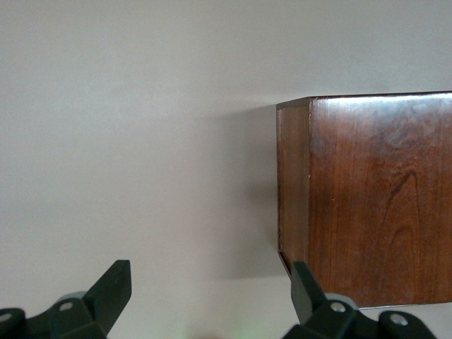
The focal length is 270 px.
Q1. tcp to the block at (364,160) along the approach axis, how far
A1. Something like 9.5 in.

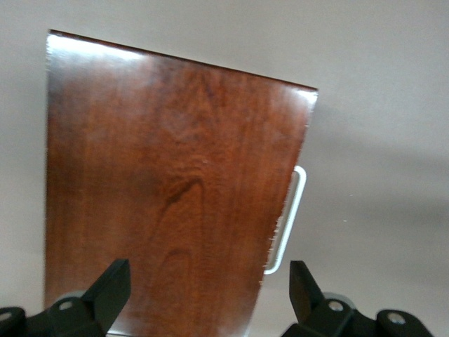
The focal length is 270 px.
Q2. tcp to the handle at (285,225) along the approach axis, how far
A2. Something like 14.6 in.

